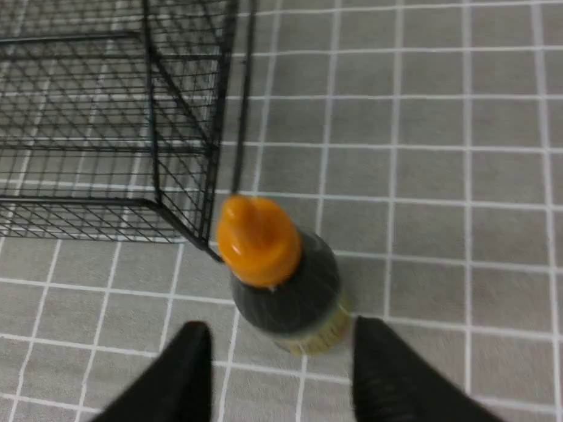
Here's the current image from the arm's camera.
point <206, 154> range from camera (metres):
0.416
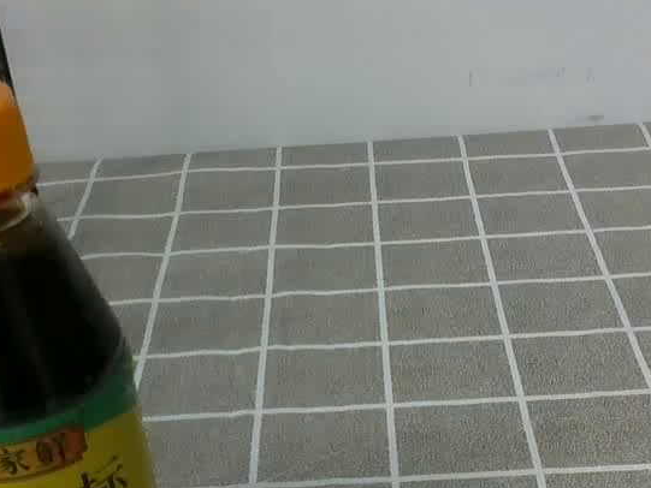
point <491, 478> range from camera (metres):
0.360
